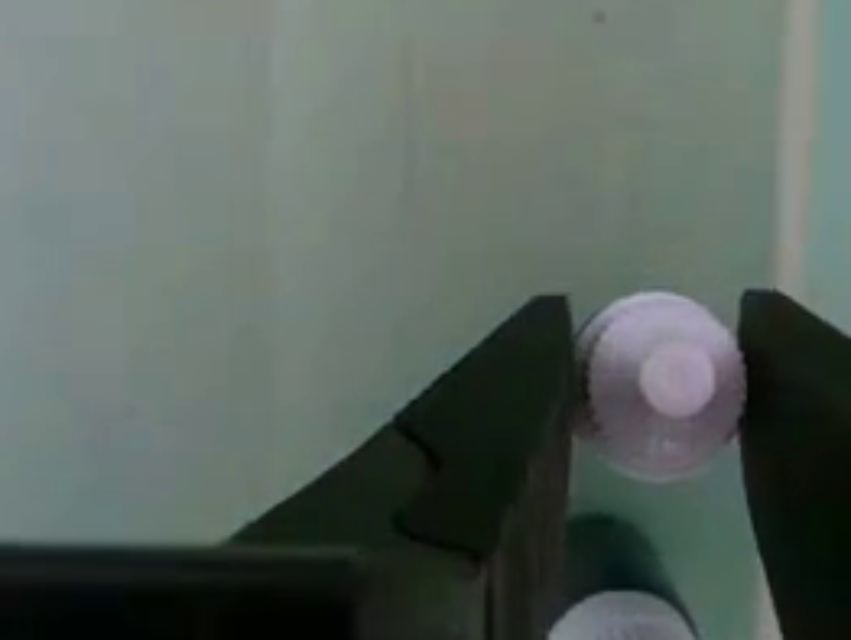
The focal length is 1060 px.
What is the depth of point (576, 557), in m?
0.134
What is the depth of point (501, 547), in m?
0.066
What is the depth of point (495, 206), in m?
0.139
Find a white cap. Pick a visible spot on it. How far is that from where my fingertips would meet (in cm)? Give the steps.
Where the fingertips would meet: at (646, 349), depth ≈ 11.0 cm
White cap: at (664, 384), depth ≈ 9.2 cm
Ahead = object depth - fingertip depth = 9.2 - 11.0 = -1.8 cm
Right of the fingertips ≈ 0.0 cm
Down from the fingertips ≈ 0.0 cm
Straight-line distance = sqrt(ahead^2 + right^2 + down^2) = sqrt((-1.8)^2 + 0.0^2 + 0.0^2) = 1.8 cm
